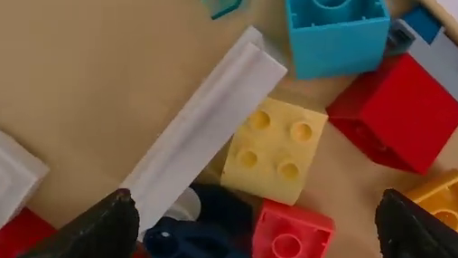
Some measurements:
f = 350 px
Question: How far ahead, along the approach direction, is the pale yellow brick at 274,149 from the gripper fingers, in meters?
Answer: 0.041 meters

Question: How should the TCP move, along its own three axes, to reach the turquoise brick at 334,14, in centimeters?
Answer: Right: 2.7 centimeters; up: 4.0 centimeters; forward: 4.8 centimeters

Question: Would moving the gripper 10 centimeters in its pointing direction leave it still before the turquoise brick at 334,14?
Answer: Nope

